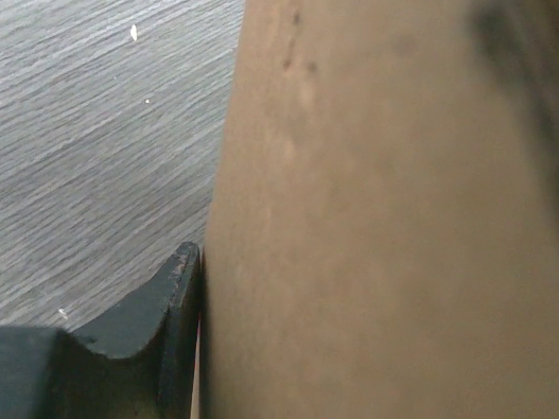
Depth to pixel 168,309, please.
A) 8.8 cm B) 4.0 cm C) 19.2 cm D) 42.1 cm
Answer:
A
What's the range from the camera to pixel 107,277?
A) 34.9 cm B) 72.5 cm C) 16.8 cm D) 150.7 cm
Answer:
C
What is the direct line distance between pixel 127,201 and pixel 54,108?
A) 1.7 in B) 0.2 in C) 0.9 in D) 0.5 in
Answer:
A
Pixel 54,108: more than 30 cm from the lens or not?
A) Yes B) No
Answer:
B
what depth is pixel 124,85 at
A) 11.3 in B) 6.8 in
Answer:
B
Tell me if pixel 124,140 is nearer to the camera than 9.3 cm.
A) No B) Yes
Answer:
A
